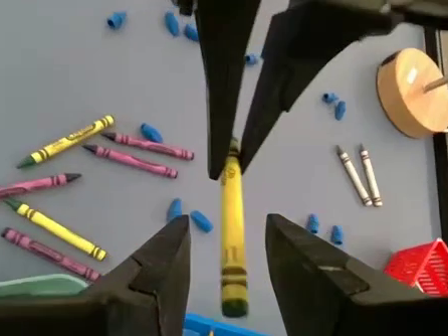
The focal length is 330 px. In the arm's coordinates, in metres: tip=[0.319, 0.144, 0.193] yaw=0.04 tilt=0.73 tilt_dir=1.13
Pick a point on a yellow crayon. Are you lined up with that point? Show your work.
Yellow crayon: at (230, 236)
Going straight down, the gripper lands at: (229, 235)
Gap right in the image ≈ 0.001 m
Gap up in the image ≈ -0.001 m
Image right, in the arm's axes = (cos(yaw), sin(yaw)) = (cos(0.04), sin(0.04)) = (0.999, 0.040)
Image up, in the arm's axes = (-sin(yaw), cos(yaw)) = (-0.040, 0.999)
Move = gap right × image right + gap up × image up = 0.001 × (0.999, 0.040) + (-0.001) × (-0.040, 0.999) = (0.001, -0.001) m
Target = tip + move = (0.319, 0.144) + (0.001, -0.001) = (0.320, 0.143) m
Length of the move = √(0.001² + (-0.001)²) = 0.001 m
Lined up (within 0.02 m)? 0.001 < 0.02, so yes
